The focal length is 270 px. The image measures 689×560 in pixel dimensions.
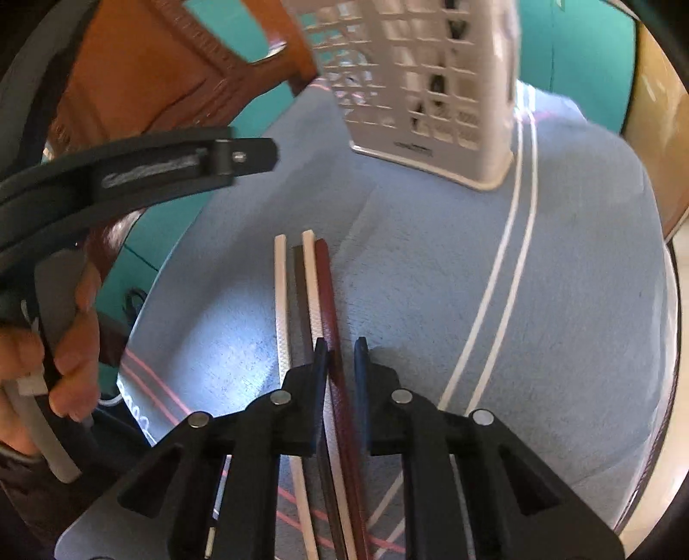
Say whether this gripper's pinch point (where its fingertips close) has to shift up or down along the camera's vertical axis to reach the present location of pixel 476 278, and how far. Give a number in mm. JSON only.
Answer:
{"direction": "up", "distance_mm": 38}

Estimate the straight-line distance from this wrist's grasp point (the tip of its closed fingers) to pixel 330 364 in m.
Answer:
0.013

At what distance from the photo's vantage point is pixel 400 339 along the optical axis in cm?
13.7

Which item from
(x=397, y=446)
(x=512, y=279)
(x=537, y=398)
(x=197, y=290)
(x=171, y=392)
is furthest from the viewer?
(x=197, y=290)

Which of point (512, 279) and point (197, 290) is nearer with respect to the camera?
point (512, 279)

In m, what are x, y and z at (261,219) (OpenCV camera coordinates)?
(-0.065, -0.050, 0.209)

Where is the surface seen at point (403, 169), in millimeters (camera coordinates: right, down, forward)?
(50, -88, 196)

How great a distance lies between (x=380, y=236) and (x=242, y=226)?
11.6cm

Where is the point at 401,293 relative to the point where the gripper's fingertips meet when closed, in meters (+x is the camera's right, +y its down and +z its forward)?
(0.034, -0.029, 0.021)

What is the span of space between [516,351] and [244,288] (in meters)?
0.177

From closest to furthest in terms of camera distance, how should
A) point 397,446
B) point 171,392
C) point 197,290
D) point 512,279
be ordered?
point 397,446 → point 512,279 → point 171,392 → point 197,290

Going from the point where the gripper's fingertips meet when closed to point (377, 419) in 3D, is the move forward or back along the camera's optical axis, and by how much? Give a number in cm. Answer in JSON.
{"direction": "back", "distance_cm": 5.6}

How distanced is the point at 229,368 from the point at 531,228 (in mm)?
218

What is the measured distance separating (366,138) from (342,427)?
20.6 centimetres

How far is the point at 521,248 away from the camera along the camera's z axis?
0.454 ft

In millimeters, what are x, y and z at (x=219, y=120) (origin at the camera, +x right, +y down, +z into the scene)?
(-112, -147, 195)

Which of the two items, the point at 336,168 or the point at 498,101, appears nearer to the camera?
the point at 498,101

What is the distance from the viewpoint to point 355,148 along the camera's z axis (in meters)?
0.213

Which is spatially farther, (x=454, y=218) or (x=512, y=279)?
(x=454, y=218)

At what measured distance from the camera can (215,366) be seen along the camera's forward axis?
0.157 meters

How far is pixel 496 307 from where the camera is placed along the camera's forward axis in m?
0.128

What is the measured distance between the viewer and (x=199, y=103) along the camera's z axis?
0.175 meters

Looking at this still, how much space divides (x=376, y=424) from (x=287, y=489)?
0.287ft

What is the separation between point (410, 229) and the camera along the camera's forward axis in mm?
170

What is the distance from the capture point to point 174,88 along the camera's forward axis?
0.150 meters

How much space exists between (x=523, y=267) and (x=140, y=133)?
11.45 inches

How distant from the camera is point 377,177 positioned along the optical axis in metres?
0.200
